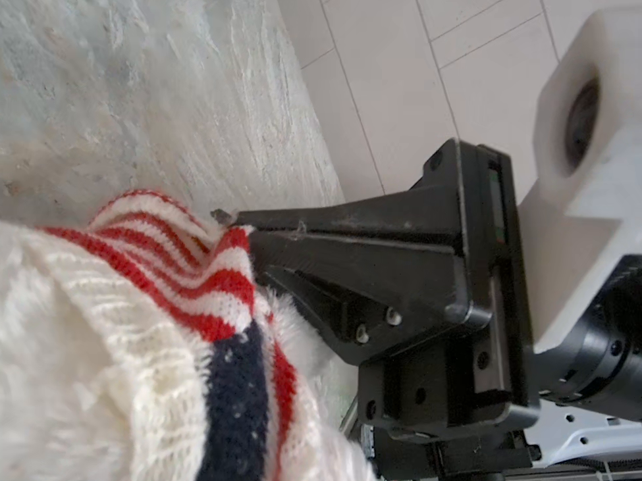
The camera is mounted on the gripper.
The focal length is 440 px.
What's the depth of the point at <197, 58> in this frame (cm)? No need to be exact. About 41 cm
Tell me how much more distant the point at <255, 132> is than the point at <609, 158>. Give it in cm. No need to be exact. About 38 cm
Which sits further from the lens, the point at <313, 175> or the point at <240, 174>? The point at <313, 175>
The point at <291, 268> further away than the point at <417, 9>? No
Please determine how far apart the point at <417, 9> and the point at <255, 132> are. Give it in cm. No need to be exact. About 36 cm
